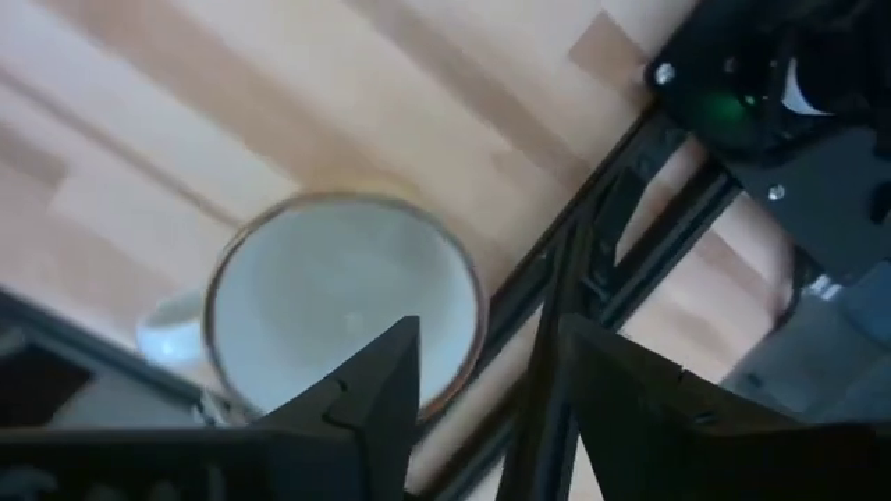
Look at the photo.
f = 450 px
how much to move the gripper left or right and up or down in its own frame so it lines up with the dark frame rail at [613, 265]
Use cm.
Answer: You'd move 7.4 cm to the right and 3.1 cm down.
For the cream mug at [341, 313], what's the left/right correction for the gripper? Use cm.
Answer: About 4.6 cm to the left.
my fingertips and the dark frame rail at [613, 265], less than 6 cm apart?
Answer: No
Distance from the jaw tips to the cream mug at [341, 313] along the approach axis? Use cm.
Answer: 3.9 cm from the fingertips.
